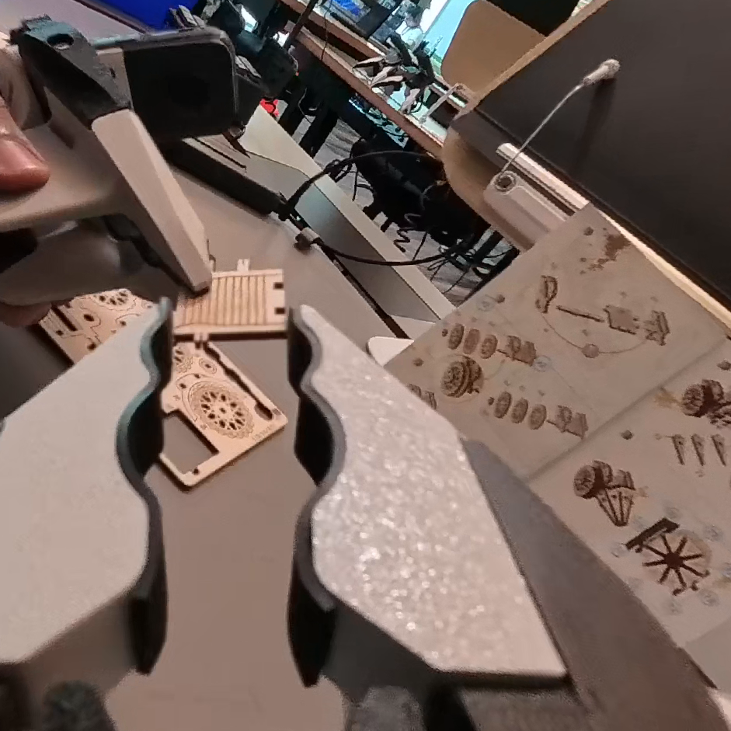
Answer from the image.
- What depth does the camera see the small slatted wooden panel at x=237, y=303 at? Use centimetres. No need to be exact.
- About 16 centimetres from the camera.
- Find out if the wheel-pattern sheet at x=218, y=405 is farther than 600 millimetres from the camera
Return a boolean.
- false
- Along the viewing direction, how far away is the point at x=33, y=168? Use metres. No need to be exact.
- Estimated at 0.16 metres.
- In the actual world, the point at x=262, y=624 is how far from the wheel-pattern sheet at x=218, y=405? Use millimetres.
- Close to 107 millimetres.
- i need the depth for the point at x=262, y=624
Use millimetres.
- 218 millimetres.
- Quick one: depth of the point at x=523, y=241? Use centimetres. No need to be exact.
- The depth is 39 centimetres.
